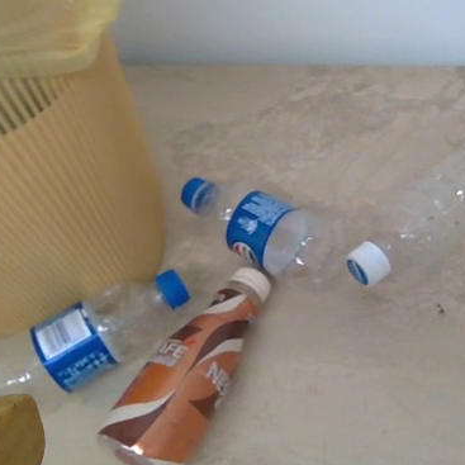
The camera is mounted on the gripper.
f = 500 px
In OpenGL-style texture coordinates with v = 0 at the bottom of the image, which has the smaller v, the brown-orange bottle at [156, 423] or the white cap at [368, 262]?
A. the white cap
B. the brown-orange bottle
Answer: B
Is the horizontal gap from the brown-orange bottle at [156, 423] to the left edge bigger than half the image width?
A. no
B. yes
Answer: A
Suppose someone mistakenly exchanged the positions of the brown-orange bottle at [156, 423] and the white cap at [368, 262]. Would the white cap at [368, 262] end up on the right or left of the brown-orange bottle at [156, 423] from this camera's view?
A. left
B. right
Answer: A
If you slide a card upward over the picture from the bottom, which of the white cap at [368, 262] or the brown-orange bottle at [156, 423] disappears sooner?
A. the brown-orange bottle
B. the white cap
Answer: A
